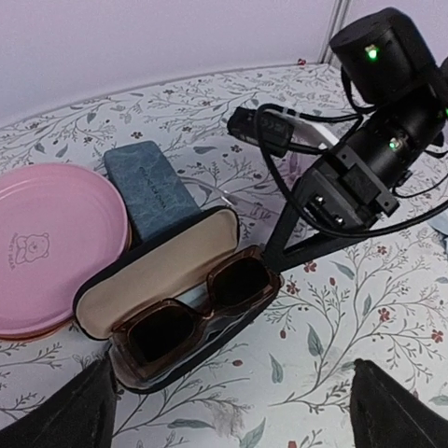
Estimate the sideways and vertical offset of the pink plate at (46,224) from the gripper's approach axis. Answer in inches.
The sideways and vertical offset from the gripper's axis to the pink plate at (46,224) is 7.3 in left and 1.5 in down.
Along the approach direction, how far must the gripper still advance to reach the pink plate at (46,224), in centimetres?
In the gripper's forward direction, the gap from the tips to the pink plate at (46,224) measures 18.9 cm.
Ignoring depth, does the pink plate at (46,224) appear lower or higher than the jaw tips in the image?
In the image, the pink plate at (46,224) appears higher than the jaw tips.
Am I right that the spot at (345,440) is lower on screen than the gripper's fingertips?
Yes.
